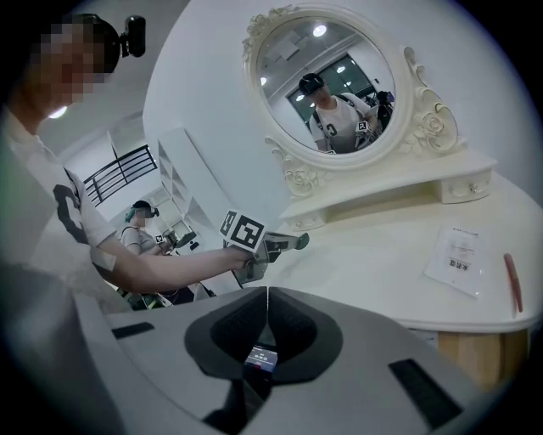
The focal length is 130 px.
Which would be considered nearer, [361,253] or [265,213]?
[361,253]

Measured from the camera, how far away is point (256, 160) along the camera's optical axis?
0.667m

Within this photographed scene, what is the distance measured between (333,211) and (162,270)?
0.578 m

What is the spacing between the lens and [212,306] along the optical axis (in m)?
0.068

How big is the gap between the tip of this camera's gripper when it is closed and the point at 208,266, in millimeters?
196

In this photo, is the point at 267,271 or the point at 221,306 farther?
the point at 267,271

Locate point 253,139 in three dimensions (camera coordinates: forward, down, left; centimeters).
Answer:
(59.8, -43.8, 8.2)

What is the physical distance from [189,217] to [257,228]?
5.158 ft

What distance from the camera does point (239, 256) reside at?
0.276 m

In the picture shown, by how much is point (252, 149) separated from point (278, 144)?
0.221 meters

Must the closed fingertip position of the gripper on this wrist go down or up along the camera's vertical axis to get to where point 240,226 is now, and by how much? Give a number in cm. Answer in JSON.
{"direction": "up", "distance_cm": 4.8}

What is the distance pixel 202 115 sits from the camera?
2.282ft

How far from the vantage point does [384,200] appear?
0.351 m

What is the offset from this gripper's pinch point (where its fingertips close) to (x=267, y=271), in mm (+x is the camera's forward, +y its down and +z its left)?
(319, 110, -3)

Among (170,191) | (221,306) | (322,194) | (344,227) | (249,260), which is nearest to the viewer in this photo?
(221,306)

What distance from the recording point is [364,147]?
1.085 ft

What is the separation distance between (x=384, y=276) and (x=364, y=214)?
25.6 cm

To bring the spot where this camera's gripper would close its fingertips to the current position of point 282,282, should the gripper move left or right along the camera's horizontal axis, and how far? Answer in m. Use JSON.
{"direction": "right", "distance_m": 0.046}

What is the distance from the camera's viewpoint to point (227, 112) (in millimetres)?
581

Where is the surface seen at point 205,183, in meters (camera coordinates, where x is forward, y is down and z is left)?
(0.983, -0.339, 0.527)

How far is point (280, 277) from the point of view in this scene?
0.364 meters

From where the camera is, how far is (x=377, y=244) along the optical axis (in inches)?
9.85

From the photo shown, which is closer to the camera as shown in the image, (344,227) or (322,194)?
(344,227)

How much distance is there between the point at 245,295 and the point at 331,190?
1.630 ft

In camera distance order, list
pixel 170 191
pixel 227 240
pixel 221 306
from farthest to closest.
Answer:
pixel 170 191
pixel 227 240
pixel 221 306

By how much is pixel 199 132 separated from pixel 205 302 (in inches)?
46.68

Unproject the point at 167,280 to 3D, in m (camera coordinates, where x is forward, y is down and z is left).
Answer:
(0.226, 0.125, 0.223)
